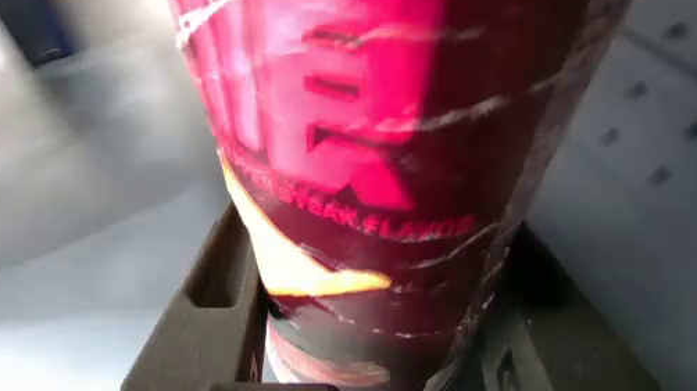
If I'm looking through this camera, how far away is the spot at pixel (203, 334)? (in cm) ~7.6cm
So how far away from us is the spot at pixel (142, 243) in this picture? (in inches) ~7.7in
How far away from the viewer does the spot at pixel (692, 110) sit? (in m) ~0.160m
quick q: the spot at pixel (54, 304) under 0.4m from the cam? Yes
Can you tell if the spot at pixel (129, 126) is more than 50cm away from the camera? No
